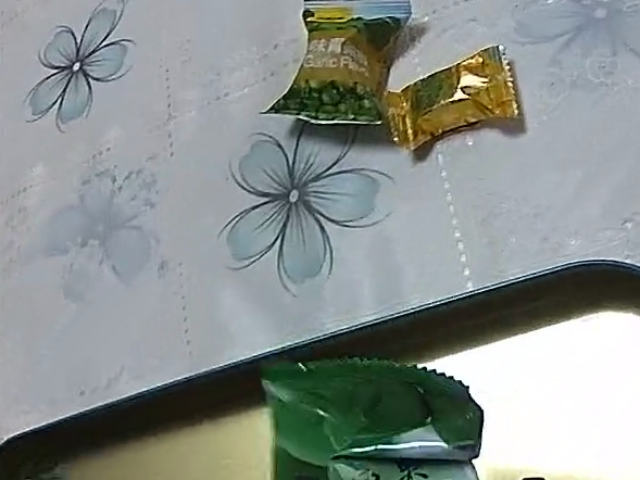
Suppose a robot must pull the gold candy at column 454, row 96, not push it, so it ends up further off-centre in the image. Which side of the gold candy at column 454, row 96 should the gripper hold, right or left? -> Right.
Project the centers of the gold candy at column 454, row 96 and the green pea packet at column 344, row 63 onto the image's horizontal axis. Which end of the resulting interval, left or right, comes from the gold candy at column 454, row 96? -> Right.
